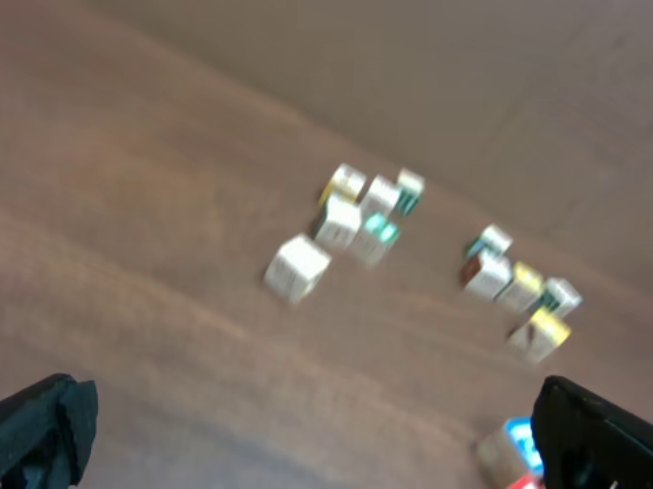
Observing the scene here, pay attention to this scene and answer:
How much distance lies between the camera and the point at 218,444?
8.55 inches

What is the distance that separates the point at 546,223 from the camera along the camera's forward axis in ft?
2.04

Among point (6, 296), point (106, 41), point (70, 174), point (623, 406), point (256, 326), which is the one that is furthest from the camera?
point (106, 41)

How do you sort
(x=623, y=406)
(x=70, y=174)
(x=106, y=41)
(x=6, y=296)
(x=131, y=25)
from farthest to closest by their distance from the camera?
(x=131, y=25)
(x=106, y=41)
(x=623, y=406)
(x=70, y=174)
(x=6, y=296)

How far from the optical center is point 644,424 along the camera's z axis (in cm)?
7.5

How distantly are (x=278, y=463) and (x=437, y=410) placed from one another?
126 mm

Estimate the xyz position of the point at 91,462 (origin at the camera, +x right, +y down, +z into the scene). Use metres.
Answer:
(-0.103, 0.096, 0.185)

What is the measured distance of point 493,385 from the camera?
13.74 inches

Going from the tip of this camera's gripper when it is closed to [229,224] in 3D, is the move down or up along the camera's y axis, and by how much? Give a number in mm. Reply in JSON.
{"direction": "up", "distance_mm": 50}

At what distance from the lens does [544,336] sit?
38.5cm

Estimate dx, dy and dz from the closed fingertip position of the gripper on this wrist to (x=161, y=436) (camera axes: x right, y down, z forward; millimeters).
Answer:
(-72, 59, 112)

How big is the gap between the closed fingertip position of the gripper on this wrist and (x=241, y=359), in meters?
0.17

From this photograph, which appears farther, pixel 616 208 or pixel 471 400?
pixel 616 208

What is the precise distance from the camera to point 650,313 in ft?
1.98

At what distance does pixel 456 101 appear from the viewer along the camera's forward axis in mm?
559

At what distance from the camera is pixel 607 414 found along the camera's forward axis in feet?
0.25

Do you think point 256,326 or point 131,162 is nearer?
point 256,326

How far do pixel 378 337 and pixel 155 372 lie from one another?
0.16 metres

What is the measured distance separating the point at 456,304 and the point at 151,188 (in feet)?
0.93

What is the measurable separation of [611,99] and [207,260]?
50.5 centimetres

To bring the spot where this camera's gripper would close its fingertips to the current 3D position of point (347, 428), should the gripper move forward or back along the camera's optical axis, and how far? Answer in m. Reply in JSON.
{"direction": "forward", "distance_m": 0.164}

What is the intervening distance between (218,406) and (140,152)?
235mm

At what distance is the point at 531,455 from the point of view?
0.27 metres

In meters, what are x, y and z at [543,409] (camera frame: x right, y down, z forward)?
(0.044, 0.034, 0.093)

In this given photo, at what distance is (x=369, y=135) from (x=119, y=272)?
41.5 centimetres

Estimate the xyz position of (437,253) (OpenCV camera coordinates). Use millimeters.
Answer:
(114, 9, 467)

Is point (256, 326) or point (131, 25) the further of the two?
point (131, 25)
